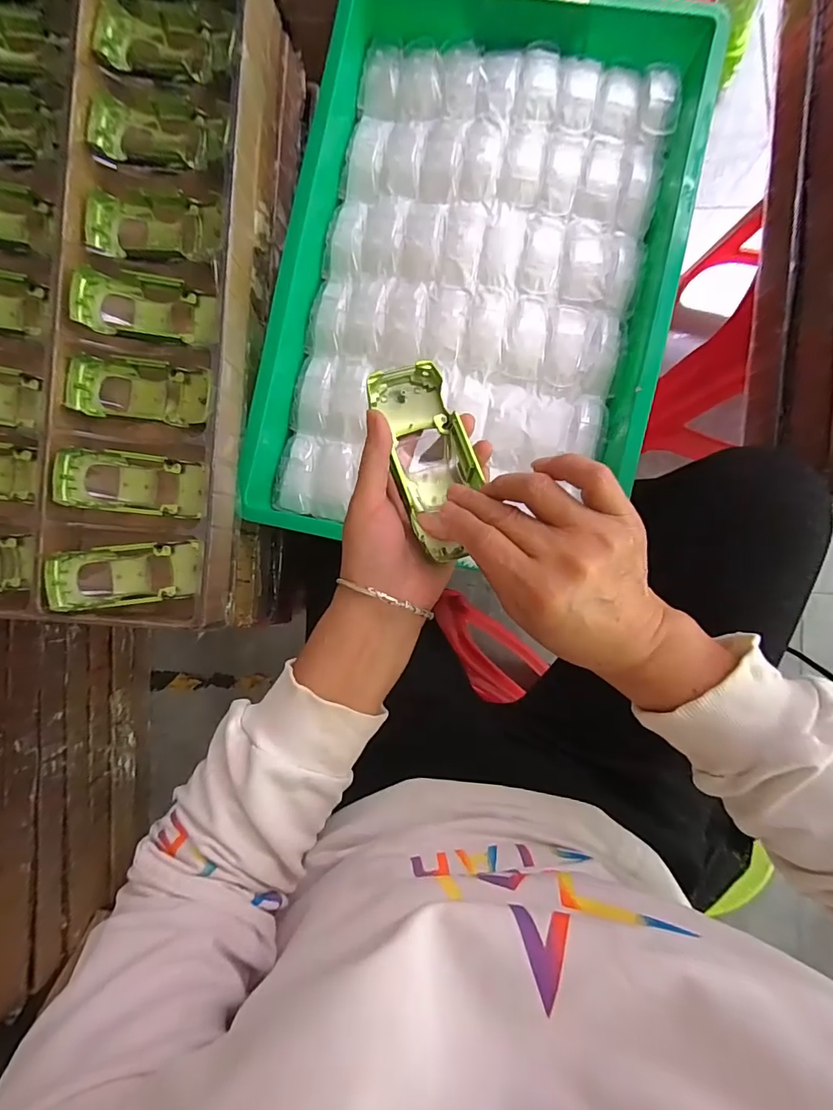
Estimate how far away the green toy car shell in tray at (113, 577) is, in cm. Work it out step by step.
Opposite edges: (42, 587), (202, 566)
Real size ≈ 14.7 cm
Size in the image = √((202 - 42)² + (587 - 566)²) = 161 px
Focal length ≈ 470 px
Distance = focal length × real size / size in the image = 470 × 14.7 / 161 = 42.9 cm
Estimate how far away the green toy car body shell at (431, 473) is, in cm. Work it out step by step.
Opposite edges: (399, 368), (466, 557)
Real size ≈ 13.5 cm
Size in the image = √((466 - 399)² + (557 - 368)²) = 201 px
Distance = focal length × real size / size in the image = 470 × 13.5 / 201 = 31.6 cm
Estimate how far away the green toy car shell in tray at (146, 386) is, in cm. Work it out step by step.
Opposite edges: (65, 382), (210, 399)
Real size ≈ 13.3 cm
Size in the image = √((210 - 65)² + (399 - 382)²) = 146 px
Distance = focal length × real size / size in the image = 470 × 13.3 / 146 = 42.8 cm
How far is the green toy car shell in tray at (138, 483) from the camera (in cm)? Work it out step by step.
Opposite edges: (51, 474), (206, 491)
Real size ≈ 14.3 cm
Size in the image = √((206 - 51)² + (491 - 474)²) = 156 px
Distance = focal length × real size / size in the image = 470 × 14.3 / 156 = 43.1 cm
